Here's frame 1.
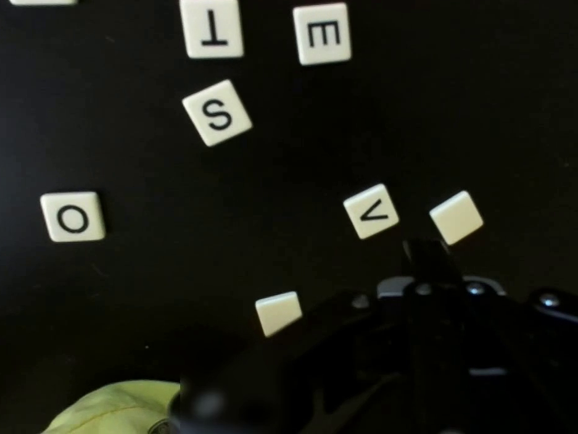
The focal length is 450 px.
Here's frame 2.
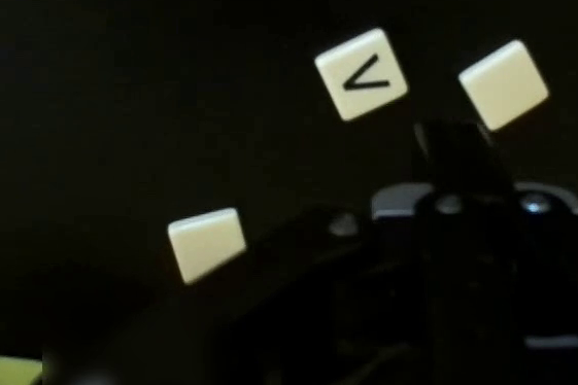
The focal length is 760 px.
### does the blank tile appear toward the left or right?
right

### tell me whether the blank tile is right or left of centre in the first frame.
right

